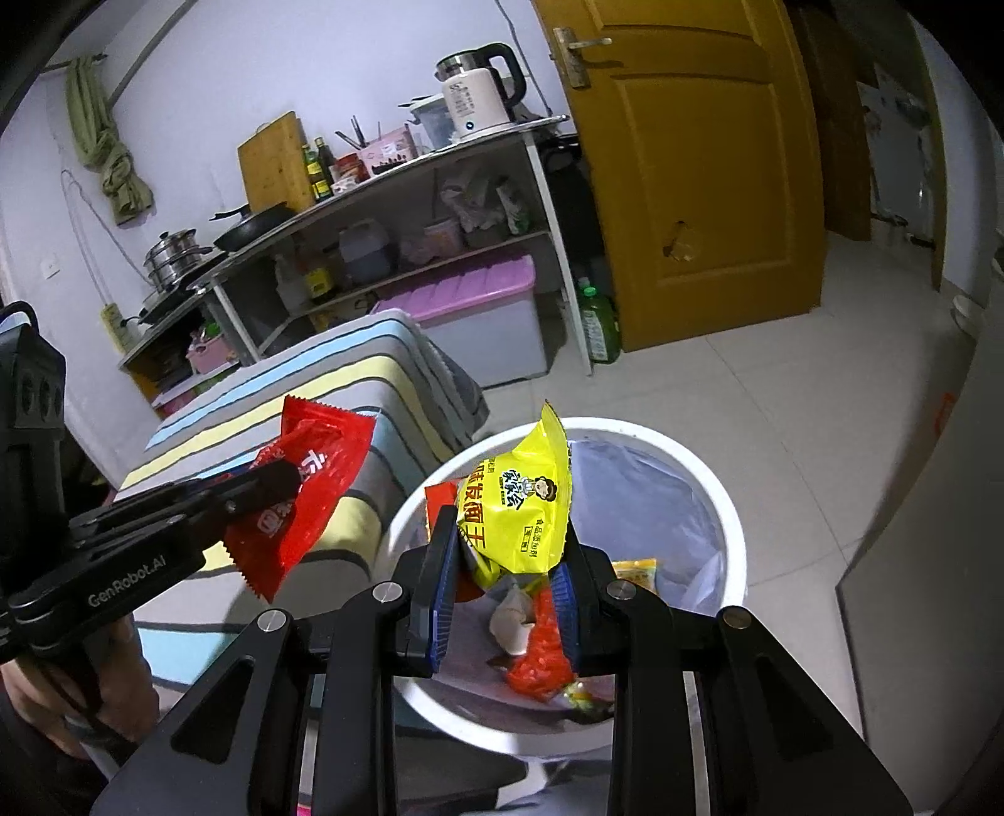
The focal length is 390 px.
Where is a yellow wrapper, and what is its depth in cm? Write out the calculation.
Location: (514, 505)
Edge pixels: (459, 509), (571, 482)
Size in pixels = √((571 − 459)² + (509 − 482)²) = 115 px
True size ≈ 3.3 cm
Depth = focal length × true size ÷ size in pixels = 390 × 3.3 ÷ 115 = 11.2 cm
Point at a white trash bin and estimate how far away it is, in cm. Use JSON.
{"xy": [479, 720], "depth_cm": 16.0}
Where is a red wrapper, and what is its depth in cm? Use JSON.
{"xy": [325, 440], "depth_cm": 15.9}
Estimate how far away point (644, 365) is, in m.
1.091
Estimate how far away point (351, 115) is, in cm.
95.0
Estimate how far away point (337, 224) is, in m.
1.148
